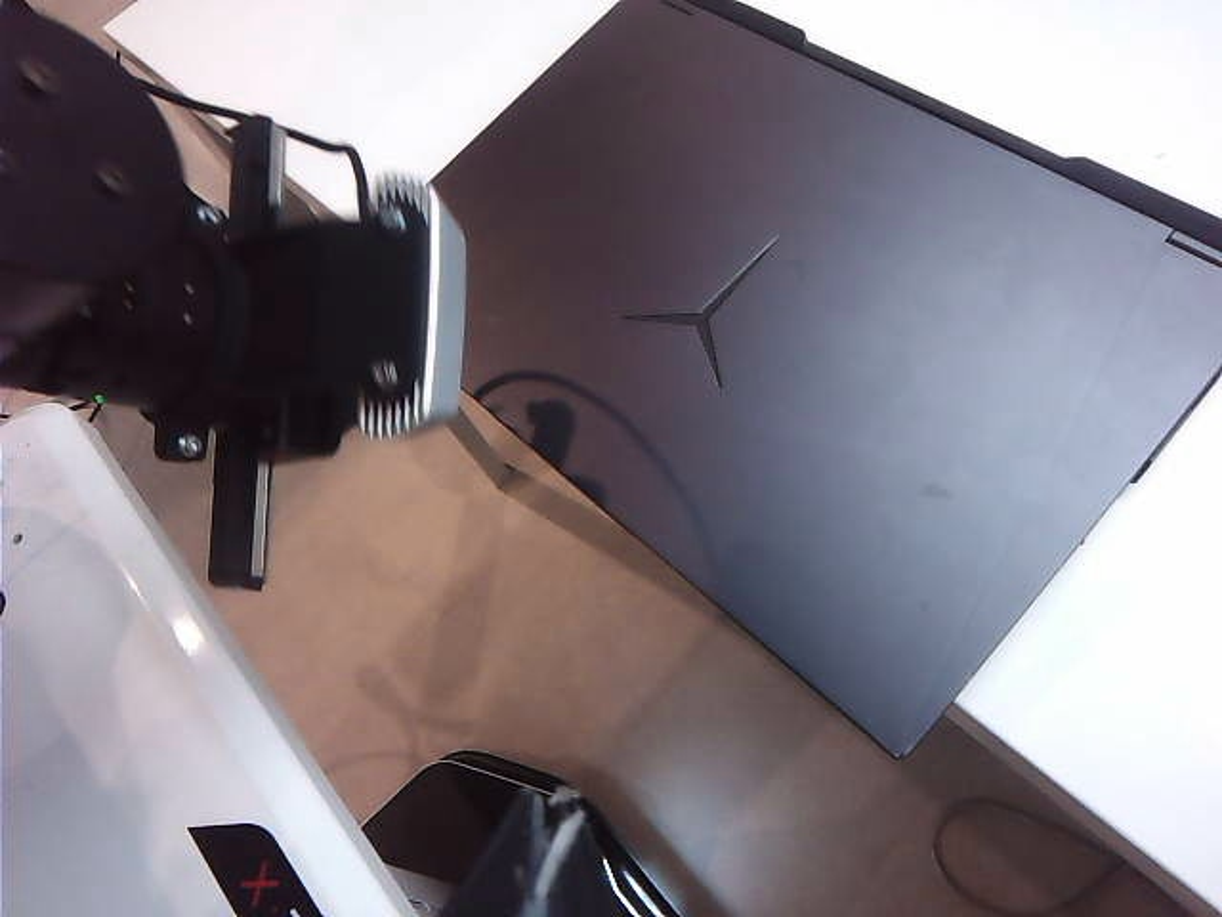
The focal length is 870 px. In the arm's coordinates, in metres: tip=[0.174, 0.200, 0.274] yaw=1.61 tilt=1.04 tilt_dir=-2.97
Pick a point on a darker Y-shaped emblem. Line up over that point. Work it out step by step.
Darker Y-shaped emblem: pixel (707, 316)
Spot straight below the gripper: (752, 876)
Offset right in the image ≈ -0.008 m
Offset up in the image ≈ 0.227 m
Image right, in the arm's axes = (cos(yaw), sin(yaw)) = (cos(1.61), sin(1.61)) = (-0.039, 0.999)
Image up, in the arm's axes = (-sin(yaw), cos(yaw)) = (-0.999, -0.039)
Move = offset right × image right + offset up × image up = -0.008 × (-0.039, 0.999) + 0.227 × (-0.999, -0.039) = (-0.226, -0.017) m
New position = tip + move = (0.174, 0.200) + (-0.226, -0.017) = (-0.052, 0.183) m
Length of the move = √((-0.226)² + (-0.017)²) = 0.227 m
Already lined up (within 0.02 m)? 0.227 ≥ 0.02, so no
